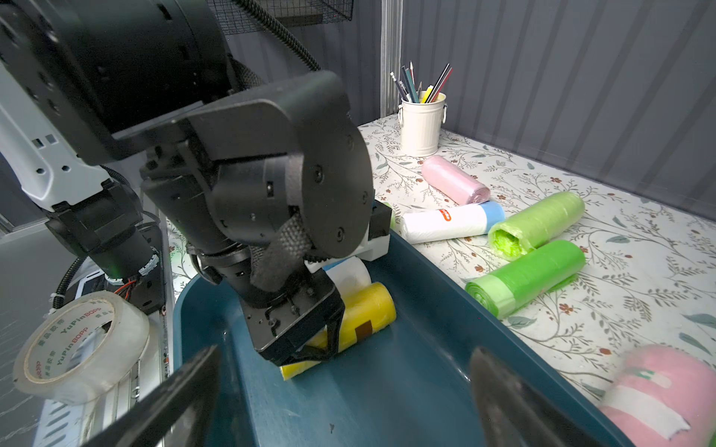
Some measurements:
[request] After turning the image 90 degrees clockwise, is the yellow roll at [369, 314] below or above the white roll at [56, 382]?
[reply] below
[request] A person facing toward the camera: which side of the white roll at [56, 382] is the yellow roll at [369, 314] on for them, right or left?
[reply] left
